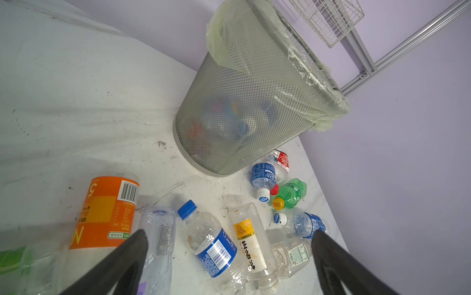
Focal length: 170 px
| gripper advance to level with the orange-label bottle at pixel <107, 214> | 3.0 inches |
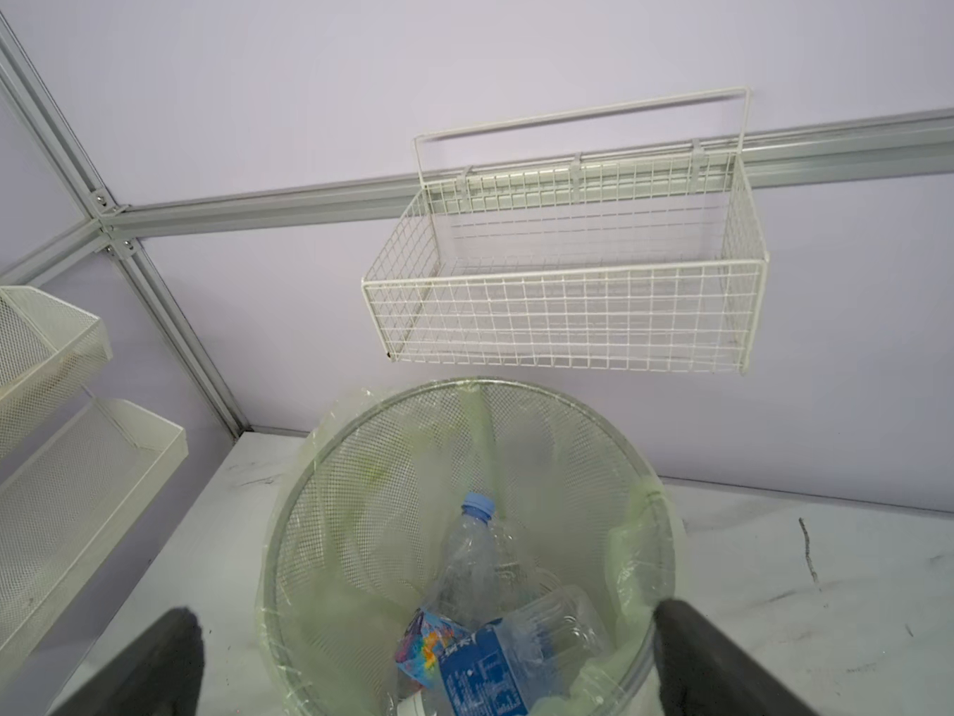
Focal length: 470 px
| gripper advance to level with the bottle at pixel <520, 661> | 6.7 inches |
